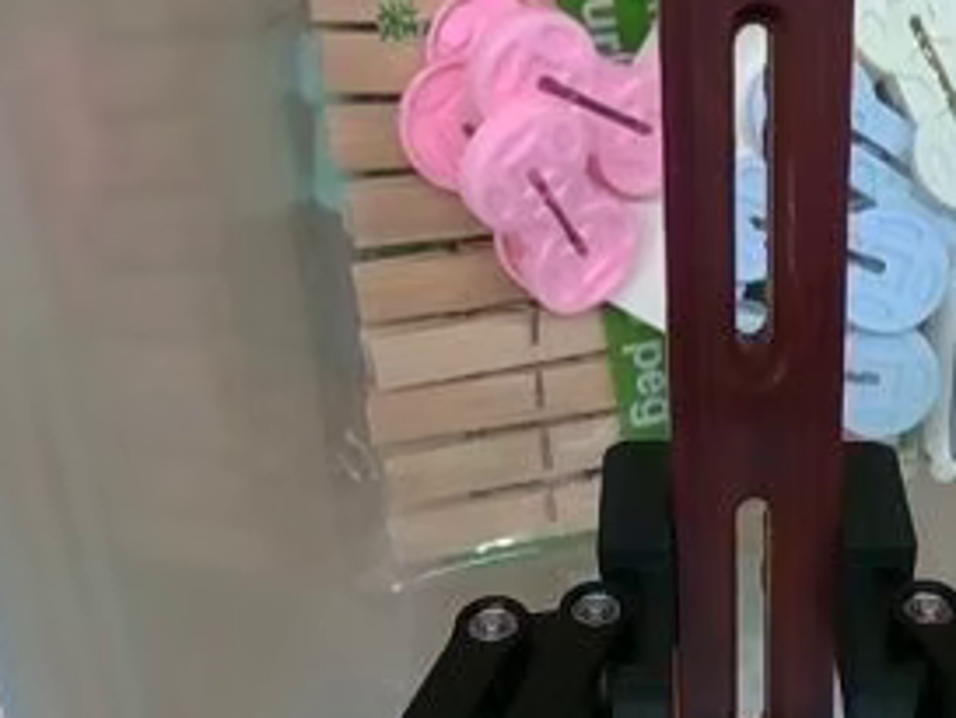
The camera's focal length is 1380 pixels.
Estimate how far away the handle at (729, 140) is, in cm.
14.8
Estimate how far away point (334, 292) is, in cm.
29.8
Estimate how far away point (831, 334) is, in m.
0.15
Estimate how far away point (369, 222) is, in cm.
27.4
